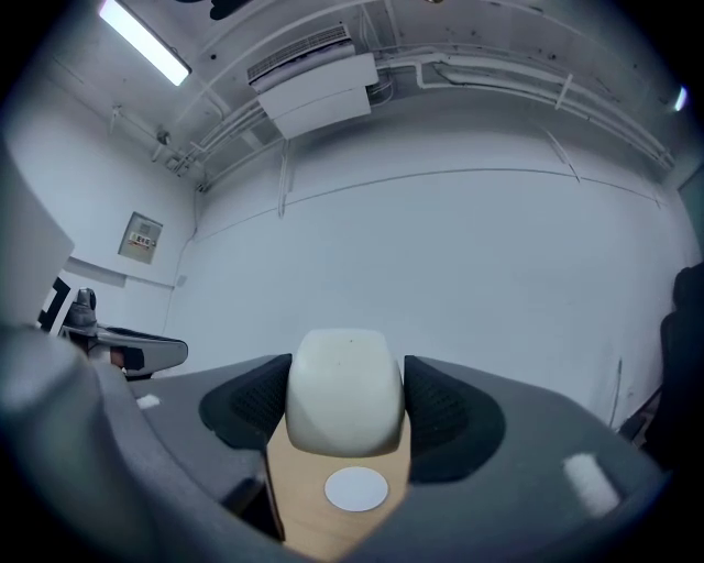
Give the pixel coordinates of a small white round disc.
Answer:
[356,488]

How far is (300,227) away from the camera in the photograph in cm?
114.7

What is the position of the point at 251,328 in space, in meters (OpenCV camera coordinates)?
(-0.714, 0.358, 1.066)

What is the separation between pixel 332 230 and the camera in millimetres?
1052

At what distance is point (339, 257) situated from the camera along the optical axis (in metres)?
0.988

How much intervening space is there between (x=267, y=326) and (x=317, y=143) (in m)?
1.750

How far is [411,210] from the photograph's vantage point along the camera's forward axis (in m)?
0.922

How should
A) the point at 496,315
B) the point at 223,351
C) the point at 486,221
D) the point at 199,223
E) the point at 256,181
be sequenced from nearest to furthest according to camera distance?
the point at 496,315
the point at 486,221
the point at 223,351
the point at 256,181
the point at 199,223

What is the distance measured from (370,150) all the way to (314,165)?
513 millimetres

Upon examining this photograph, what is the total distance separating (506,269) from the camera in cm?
68.2

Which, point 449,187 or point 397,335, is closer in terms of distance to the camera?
point 397,335

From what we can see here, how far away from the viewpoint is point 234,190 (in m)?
1.620

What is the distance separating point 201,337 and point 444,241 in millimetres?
2142

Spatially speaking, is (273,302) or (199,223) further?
(199,223)

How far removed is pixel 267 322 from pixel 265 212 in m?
0.946

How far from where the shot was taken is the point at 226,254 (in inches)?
54.04

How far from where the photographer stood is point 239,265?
1.265 meters

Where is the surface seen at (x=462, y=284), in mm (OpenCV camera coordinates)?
(560, 29, 744)
